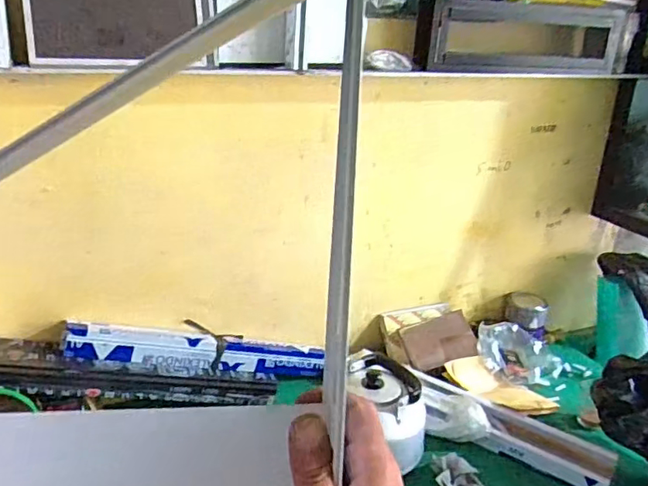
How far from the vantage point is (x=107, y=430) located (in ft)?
1.352

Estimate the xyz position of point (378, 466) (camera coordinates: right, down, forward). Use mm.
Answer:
(31, 127, 319)

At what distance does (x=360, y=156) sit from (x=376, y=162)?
4.6cm

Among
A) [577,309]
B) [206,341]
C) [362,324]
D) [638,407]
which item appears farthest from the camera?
[577,309]

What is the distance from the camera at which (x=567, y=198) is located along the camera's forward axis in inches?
62.93

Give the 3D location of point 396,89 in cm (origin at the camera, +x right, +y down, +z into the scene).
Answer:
(16.5, -35.3, 127.5)

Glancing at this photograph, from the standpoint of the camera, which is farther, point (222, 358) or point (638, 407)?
point (222, 358)

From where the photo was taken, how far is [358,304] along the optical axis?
1.492 meters

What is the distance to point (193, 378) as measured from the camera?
4.035 ft

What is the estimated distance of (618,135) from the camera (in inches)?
60.89

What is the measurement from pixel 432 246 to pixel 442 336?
0.781ft

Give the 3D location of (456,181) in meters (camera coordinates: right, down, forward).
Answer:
(0.345, -0.161, 1.456)

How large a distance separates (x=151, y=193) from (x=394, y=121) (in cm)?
58.5

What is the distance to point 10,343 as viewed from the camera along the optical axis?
3.639ft

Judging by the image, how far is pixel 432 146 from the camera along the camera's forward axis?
54.76 inches

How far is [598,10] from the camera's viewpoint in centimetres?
126.0

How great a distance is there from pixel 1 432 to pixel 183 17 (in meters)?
0.783

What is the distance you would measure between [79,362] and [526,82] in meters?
1.193

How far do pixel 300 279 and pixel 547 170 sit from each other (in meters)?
0.752

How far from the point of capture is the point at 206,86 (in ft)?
3.499

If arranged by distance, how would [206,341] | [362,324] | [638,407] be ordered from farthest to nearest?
[362,324] > [206,341] > [638,407]

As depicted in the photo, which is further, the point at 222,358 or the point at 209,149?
the point at 222,358
